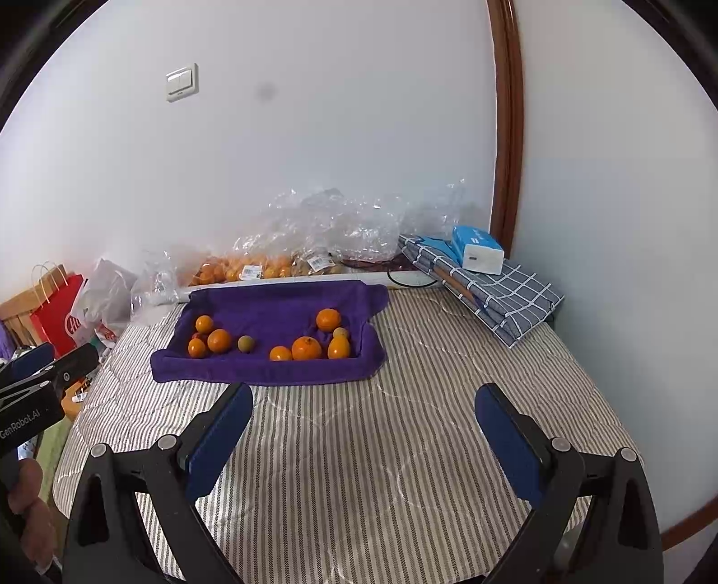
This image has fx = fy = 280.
Find the distance between the point at x=318, y=337 and the camera. Measure in inches. Answer: 17.0 inches.
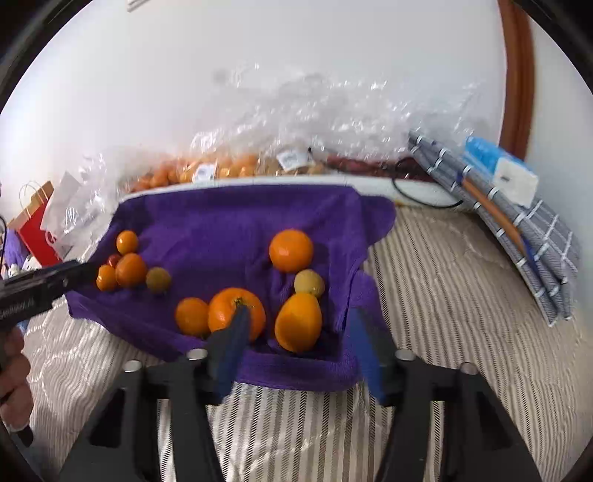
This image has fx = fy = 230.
Find the distance between the point at x=323, y=267 and the camera. Measure in inches. Answer: 8.1 inches.
